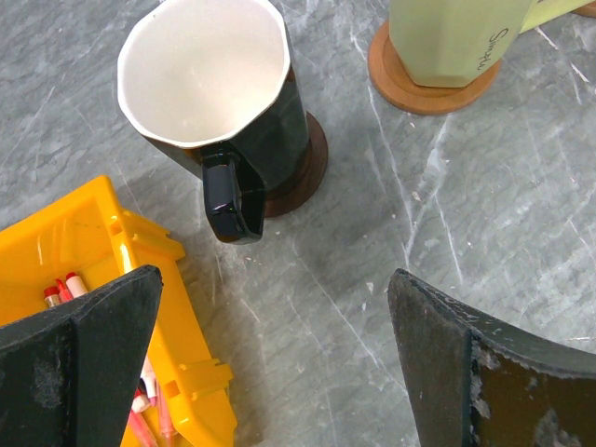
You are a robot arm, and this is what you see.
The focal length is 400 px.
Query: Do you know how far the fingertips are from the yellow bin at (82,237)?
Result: 0.164 metres.
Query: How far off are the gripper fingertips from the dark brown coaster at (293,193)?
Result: 0.131 metres.
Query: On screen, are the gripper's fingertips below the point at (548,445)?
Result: No.
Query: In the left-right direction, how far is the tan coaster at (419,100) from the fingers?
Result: Right by 0.094 metres.
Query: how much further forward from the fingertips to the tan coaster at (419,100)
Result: 0.161 metres.
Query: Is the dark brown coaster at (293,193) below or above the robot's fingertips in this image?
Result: Above.
